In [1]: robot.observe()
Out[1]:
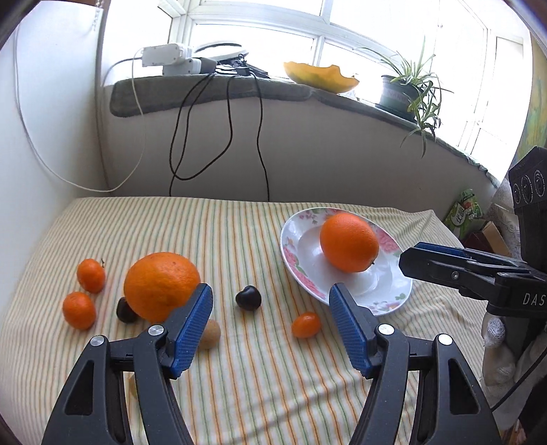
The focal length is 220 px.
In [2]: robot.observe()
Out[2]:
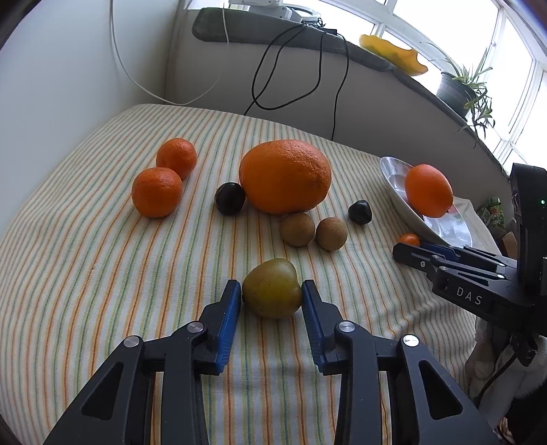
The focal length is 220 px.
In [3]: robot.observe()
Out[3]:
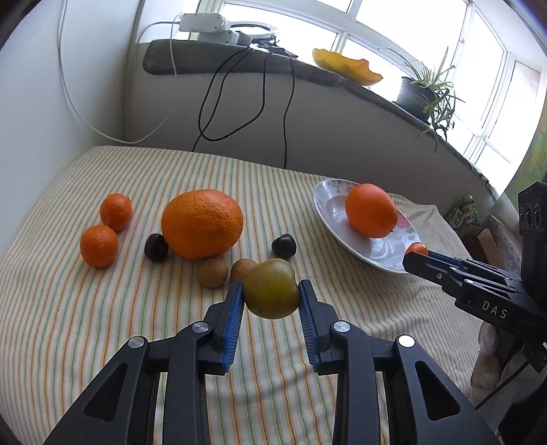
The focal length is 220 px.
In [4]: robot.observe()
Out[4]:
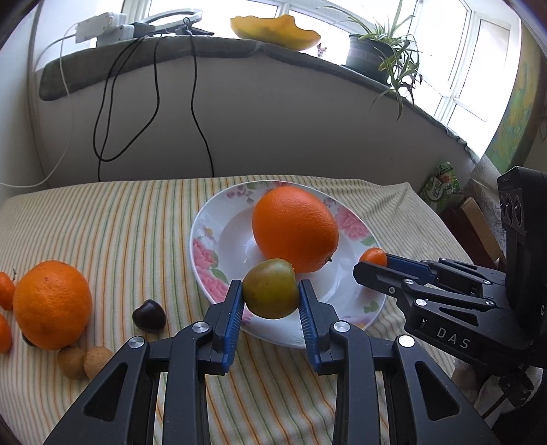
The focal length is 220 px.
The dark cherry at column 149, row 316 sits 12 cm from the camera.
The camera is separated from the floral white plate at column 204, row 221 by 18 cm.
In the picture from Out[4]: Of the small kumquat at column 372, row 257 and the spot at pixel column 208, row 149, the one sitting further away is the spot at pixel column 208, row 149.
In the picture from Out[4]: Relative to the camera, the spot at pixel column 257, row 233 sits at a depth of 17 cm.
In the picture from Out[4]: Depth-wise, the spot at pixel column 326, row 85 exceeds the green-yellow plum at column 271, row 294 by 26 cm.
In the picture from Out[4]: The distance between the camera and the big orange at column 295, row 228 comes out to 15 cm.
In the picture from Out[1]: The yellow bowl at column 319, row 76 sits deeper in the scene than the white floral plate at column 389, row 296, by 16 cm.
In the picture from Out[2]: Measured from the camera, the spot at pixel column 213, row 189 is 18 cm away.
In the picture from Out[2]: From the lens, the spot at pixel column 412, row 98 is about 38 cm away.
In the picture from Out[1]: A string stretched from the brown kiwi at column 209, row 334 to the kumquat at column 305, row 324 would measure 9 cm.
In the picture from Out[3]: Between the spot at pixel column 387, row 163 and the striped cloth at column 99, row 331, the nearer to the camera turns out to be the striped cloth at column 99, row 331.
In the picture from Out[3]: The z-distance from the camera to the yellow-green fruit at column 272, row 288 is 10 cm.
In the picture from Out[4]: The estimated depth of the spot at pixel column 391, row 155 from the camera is 54 cm.
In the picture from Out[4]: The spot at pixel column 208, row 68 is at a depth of 28 cm.
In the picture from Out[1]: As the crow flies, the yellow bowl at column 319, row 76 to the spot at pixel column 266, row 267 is 39 cm.
